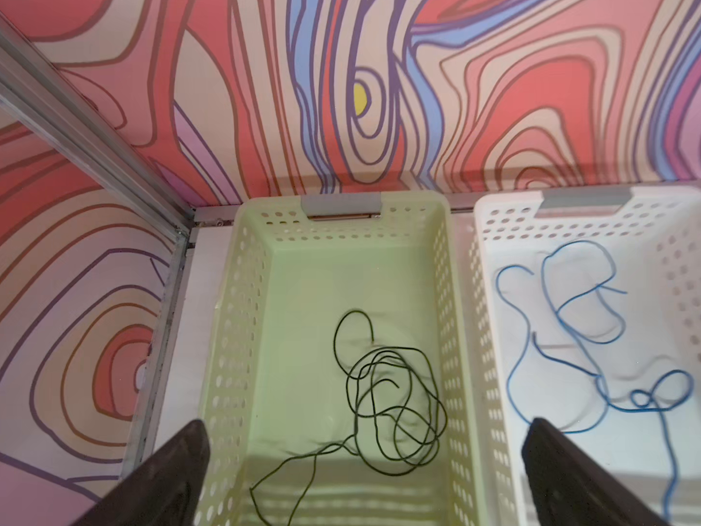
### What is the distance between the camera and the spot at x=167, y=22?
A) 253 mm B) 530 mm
A

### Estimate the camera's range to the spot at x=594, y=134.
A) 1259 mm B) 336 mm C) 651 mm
B

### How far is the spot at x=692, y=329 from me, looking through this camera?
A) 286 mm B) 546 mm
A

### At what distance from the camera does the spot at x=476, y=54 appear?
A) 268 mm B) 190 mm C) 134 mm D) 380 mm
A

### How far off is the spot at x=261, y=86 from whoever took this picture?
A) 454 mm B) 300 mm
B

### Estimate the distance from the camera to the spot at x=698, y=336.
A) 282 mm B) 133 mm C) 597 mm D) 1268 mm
A

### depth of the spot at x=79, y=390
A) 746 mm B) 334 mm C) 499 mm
B

